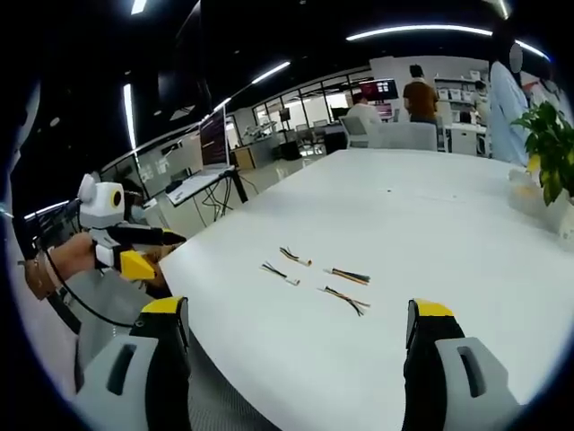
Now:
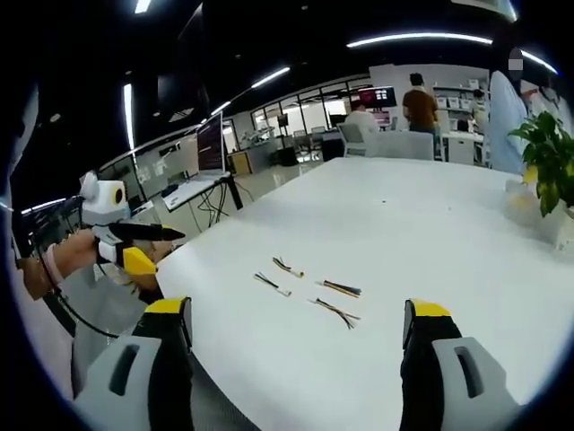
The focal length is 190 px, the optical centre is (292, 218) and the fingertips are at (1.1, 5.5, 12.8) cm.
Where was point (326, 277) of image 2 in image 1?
[334, 266]
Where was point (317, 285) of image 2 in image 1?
[325, 273]
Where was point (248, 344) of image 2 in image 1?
[256, 335]
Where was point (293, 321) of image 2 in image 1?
[302, 309]
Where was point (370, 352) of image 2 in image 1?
[380, 339]
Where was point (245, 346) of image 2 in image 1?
[252, 337]
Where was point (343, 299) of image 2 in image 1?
[353, 286]
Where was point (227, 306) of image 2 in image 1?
[233, 298]
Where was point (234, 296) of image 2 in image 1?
[241, 288]
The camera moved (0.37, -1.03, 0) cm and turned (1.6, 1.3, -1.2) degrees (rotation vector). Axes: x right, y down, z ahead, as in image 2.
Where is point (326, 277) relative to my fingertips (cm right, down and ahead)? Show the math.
Match in image 1: (334, 266)
Lens distortion: small
Without the rotation = (334, 266) rotated by (-1.6, -1.3, 1.2) degrees = (329, 272)
Shift in y = 272 − 277 = -5 px, too small to triangulate
Depth by eye ≈ 32.8 cm
Right of the camera ≈ 6.0 cm
Down from the camera ≈ 10.7 cm
Offset = (right, down, depth) − fingertips = (6.0, 10.7, 32.8) − (1.1, 5.5, 12.8) = (4.9, 5.2, 20.0) cm
Is that point where the fingertips would close? no
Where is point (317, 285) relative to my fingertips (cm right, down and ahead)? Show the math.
Match in image 1: (325, 273)
Lens distortion: small
Without the rotation = (325, 273) rotated by (-1.6, -1.3, 1.2) degrees = (320, 279)
Shift in y = 279 − 285 = -6 px, too small to triangulate
Depth by eye ≈ 31.6 cm
Right of the camera ≈ 4.2 cm
Down from the camera ≈ 11.8 cm
Offset = (right, down, depth) − fingertips = (4.2, 11.8, 31.6) − (1.1, 5.5, 12.8) = (3.1, 6.3, 18.8) cm
Is that point where the fingertips would close? no
